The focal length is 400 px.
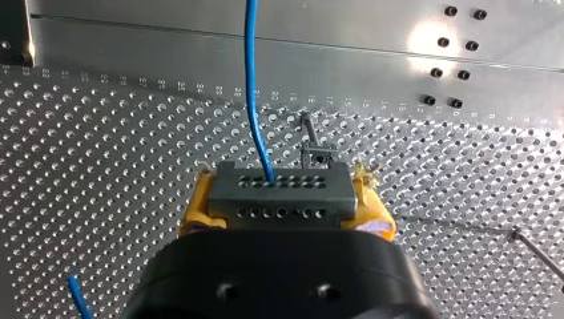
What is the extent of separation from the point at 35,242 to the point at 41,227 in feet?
0.079

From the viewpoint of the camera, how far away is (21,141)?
17.40 inches

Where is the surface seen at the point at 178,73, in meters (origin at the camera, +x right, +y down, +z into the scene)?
(-0.107, -0.095, 0.419)

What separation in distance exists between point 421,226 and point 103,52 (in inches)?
16.25

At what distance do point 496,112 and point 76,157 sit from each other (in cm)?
47.1

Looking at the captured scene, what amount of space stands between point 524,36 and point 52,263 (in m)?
0.603

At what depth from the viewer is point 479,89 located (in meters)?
0.432

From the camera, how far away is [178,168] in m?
0.458

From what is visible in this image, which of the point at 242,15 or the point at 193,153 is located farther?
the point at 193,153

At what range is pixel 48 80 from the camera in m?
0.419

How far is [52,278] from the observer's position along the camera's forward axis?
0.511 m

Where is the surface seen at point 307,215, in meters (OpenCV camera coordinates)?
(0.008, 0.015, 0.115)

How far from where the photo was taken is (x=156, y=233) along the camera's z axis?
488mm

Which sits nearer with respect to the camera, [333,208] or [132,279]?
[333,208]

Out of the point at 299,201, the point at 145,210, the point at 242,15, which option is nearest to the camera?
the point at 299,201

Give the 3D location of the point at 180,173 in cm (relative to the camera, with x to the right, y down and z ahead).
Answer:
(-11.6, 1.1, 46.0)

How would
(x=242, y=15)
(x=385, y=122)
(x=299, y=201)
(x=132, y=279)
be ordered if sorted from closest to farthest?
(x=299, y=201)
(x=242, y=15)
(x=385, y=122)
(x=132, y=279)

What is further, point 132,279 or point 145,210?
point 132,279

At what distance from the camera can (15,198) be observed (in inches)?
18.39

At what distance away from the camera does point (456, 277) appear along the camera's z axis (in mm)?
525

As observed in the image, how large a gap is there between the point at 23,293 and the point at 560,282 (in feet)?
2.331

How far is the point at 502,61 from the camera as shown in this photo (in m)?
0.422

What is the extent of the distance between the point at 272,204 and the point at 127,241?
430 millimetres
